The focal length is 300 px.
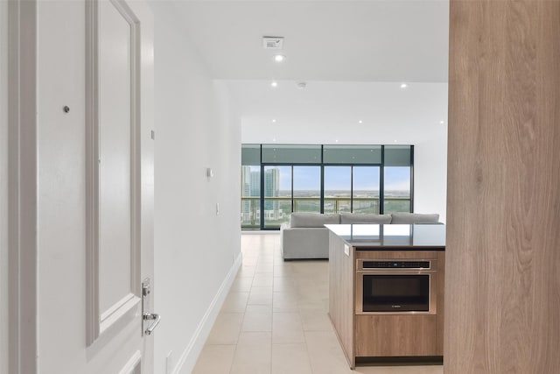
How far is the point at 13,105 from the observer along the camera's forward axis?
0.51 meters

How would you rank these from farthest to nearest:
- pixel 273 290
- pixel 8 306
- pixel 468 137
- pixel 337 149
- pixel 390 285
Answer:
pixel 337 149
pixel 273 290
pixel 390 285
pixel 468 137
pixel 8 306

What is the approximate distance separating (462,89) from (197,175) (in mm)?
1937

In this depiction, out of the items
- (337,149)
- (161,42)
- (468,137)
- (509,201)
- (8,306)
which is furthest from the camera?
(337,149)

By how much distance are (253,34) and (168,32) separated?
0.61 m

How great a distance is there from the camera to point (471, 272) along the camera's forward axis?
0.97 m

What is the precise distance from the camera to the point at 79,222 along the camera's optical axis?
663 millimetres

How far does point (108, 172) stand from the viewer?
775 millimetres

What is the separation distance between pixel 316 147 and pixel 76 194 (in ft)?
30.0

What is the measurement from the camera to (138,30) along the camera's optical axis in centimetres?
97

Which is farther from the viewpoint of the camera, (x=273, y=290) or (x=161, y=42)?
(x=273, y=290)

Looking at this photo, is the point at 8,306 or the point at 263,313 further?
the point at 263,313

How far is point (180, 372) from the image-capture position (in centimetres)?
199

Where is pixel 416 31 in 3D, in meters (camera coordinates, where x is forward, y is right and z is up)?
(2.10, 0.95, 1.09)

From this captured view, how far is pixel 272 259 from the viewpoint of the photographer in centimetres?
582

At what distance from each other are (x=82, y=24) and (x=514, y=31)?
1.07m

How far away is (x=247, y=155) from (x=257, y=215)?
75.3 inches

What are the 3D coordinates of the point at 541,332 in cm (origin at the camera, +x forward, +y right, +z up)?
(72, 63, -35)

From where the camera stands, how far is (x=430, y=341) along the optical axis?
7.53ft

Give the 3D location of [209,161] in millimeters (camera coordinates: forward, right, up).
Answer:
(2934, -689, 248)

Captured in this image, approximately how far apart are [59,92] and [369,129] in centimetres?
705

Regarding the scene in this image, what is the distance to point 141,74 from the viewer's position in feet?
3.24

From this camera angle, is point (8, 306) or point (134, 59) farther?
point (134, 59)
